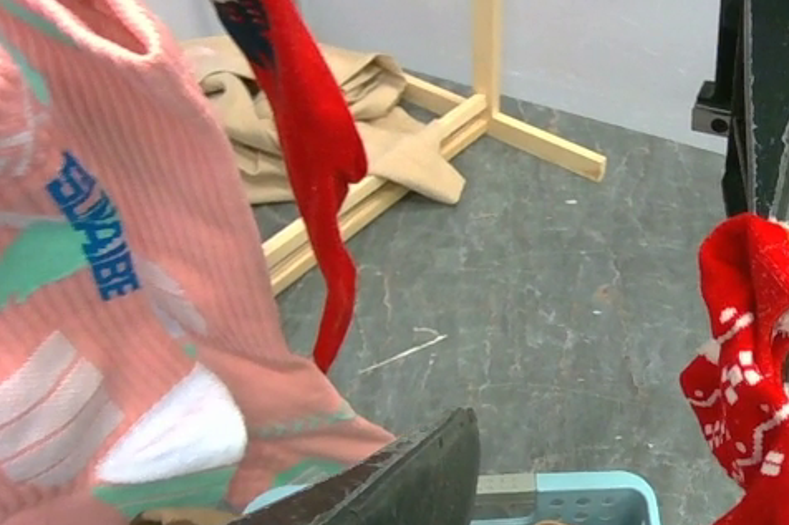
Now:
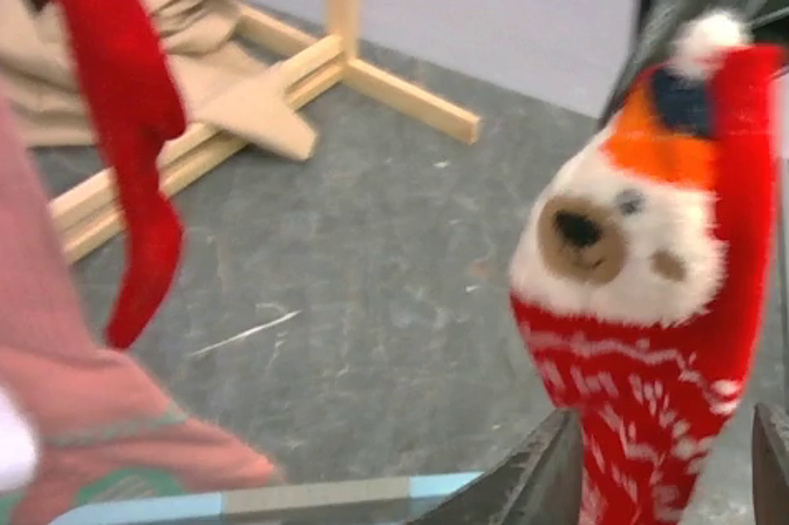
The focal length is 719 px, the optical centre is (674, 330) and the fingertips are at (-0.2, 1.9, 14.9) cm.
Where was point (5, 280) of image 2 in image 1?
[229, 296]
